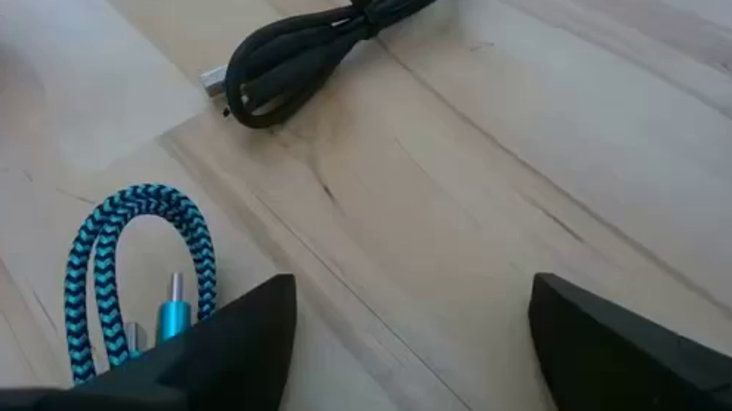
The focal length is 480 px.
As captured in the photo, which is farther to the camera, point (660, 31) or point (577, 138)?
point (660, 31)

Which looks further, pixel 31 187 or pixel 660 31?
pixel 660 31

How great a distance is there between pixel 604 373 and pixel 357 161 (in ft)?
0.279

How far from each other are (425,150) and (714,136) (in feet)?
0.282

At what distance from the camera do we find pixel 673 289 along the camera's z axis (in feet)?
0.369

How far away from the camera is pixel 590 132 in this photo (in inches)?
5.60

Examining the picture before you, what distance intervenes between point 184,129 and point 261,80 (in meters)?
0.031

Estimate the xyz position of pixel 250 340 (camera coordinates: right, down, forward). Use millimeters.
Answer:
(-18, 21, 75)

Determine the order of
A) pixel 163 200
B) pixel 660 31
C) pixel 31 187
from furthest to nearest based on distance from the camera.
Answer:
pixel 660 31, pixel 31 187, pixel 163 200

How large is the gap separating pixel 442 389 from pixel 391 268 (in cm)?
3.1

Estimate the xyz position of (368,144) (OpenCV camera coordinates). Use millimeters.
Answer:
(1, -18, 142)

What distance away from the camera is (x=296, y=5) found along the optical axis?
0.608 ft

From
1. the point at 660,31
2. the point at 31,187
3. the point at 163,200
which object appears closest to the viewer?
the point at 163,200

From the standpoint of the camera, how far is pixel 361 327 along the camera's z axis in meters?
0.110

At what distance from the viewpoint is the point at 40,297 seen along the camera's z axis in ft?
0.383

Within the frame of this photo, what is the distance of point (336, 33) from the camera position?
152 mm

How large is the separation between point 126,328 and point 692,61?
0.189 m

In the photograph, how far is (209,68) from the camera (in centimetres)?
16.5

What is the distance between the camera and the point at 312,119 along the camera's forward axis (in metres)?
0.149

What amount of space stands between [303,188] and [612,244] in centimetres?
8.3

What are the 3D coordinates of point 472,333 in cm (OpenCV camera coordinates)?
(2.4, 2.9, 10.8)

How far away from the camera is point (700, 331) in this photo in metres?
0.106

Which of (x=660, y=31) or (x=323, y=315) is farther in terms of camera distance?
(x=660, y=31)
